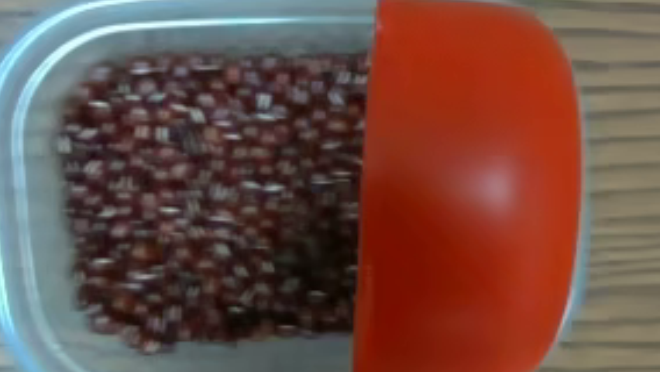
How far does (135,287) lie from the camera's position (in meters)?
0.226

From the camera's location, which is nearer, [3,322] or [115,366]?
[3,322]

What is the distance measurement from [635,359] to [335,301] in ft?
0.434

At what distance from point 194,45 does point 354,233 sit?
75 millimetres

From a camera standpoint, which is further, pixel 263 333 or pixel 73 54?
pixel 263 333

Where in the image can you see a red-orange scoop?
(468, 208)

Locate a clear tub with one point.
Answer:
(15,161)

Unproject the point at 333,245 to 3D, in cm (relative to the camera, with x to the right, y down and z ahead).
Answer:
(0.1, 1.9, 24.3)

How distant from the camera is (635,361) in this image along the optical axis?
0.946ft

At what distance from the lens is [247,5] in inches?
7.82

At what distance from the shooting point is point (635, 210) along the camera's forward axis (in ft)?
0.940

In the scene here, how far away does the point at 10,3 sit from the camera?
25.9 cm

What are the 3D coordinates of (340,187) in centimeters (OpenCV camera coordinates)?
(0.4, 0.1, 24.2)

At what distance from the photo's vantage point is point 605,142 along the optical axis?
28.4 centimetres

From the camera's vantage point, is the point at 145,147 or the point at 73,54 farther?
the point at 145,147

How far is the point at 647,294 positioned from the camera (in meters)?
0.288

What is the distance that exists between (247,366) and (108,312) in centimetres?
4.8

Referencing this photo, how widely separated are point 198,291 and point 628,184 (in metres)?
0.168

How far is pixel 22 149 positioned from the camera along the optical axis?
0.198m
